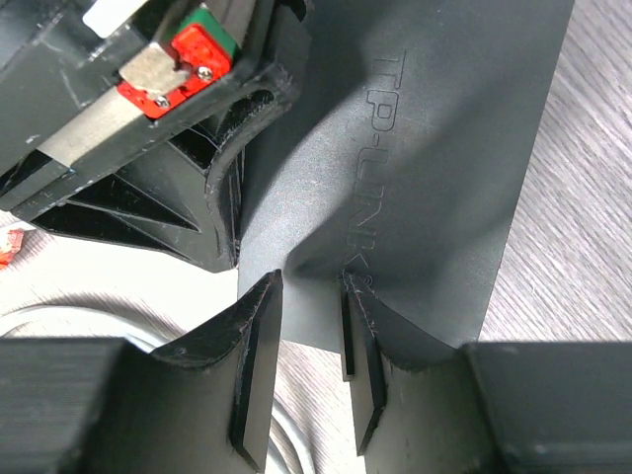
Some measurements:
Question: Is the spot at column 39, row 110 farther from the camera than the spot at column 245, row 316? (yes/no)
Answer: no

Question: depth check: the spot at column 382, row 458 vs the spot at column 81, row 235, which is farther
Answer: spot at column 81, row 235

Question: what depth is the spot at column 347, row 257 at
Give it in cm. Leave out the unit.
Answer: 15.0

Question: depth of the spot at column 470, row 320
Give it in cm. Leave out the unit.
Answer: 14.4

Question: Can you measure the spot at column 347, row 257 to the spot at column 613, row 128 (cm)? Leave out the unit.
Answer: 10.5

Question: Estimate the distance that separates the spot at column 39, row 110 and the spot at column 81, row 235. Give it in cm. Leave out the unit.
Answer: 7.1

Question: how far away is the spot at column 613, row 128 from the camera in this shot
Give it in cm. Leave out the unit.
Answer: 13.6

